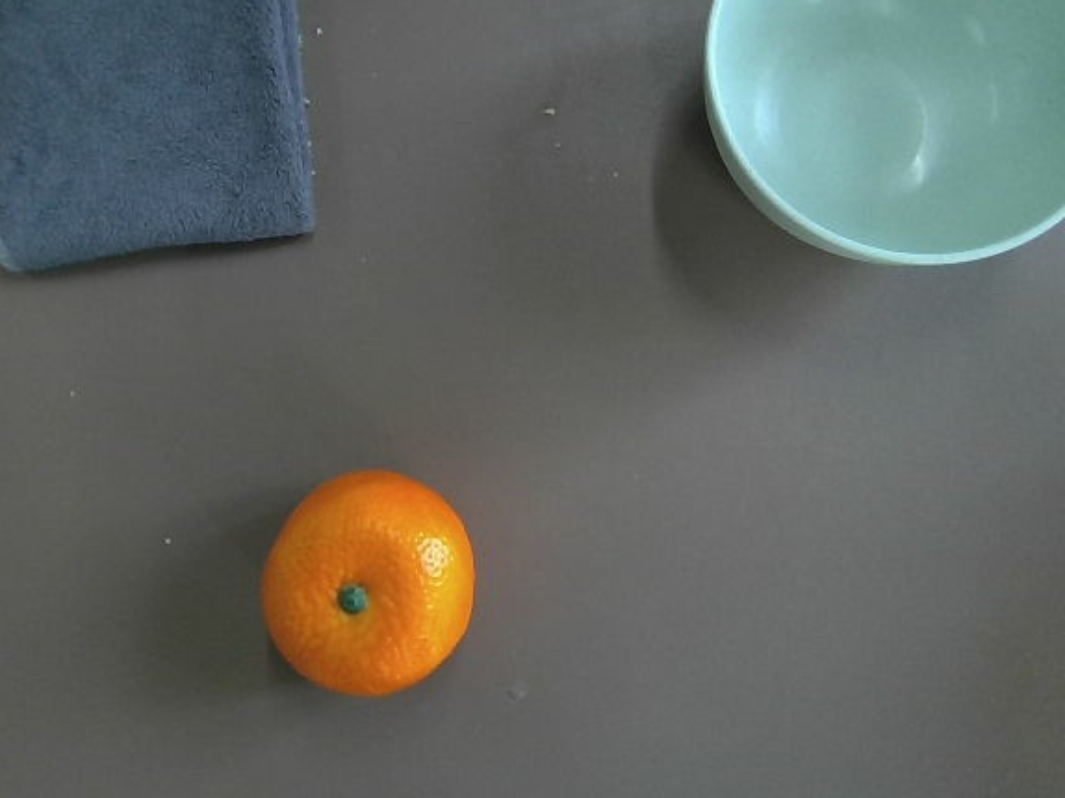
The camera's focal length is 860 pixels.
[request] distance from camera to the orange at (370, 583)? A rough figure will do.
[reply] Looks like 27 centimetres.
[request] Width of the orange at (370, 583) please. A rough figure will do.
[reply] It measures about 7 centimetres.
